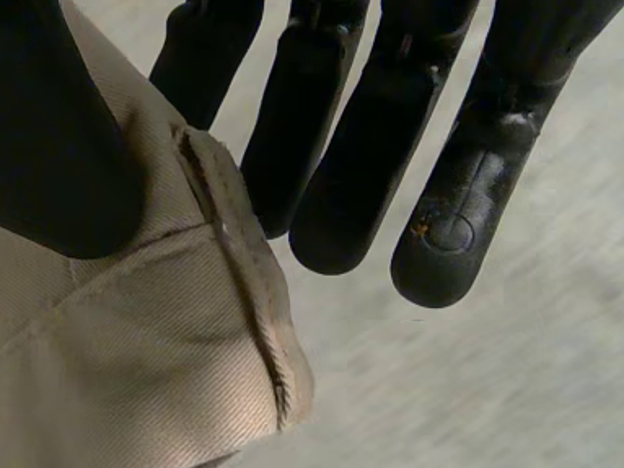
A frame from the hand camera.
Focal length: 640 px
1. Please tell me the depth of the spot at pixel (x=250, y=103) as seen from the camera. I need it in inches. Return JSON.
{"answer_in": 26.7}
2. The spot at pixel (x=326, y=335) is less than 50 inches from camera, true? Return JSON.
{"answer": true}
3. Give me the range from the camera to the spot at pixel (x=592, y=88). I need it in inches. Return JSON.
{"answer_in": 25.4}
